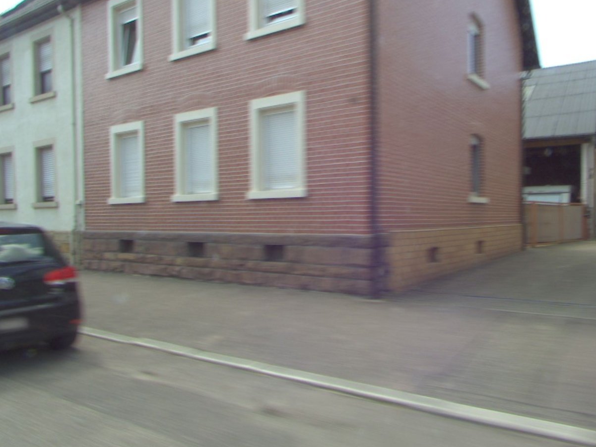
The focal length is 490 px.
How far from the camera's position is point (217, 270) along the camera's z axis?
34.0 ft

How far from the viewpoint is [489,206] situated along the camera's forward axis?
42.5 feet

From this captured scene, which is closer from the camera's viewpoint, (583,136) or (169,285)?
(169,285)

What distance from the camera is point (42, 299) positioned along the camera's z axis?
5437 mm

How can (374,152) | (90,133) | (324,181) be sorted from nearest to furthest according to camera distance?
(374,152) → (324,181) → (90,133)

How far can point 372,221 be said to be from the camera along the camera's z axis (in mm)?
8074

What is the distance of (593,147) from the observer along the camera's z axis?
19.4 m

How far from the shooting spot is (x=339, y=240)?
832 cm

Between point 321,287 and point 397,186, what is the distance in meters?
2.21

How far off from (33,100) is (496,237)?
13840 mm

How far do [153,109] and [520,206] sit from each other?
11.5 m

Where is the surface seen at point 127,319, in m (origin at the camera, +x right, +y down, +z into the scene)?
(-2.36, 1.30, 7.24)

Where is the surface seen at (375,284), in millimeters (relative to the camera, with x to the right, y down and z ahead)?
(1305, 976, 8066)

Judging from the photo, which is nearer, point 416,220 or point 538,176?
point 416,220

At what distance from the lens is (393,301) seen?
7.89 meters

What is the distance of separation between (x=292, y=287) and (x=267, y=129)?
300 cm

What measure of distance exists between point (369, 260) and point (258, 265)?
2.54 meters

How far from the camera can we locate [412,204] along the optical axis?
922 centimetres

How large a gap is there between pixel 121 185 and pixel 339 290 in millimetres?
7041

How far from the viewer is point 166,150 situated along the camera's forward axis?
452 inches

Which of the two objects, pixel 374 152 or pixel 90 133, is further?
pixel 90 133

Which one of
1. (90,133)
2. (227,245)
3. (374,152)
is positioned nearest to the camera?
(374,152)

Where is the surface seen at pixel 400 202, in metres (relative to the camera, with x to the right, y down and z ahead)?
(1.89, -0.38, 8.84)
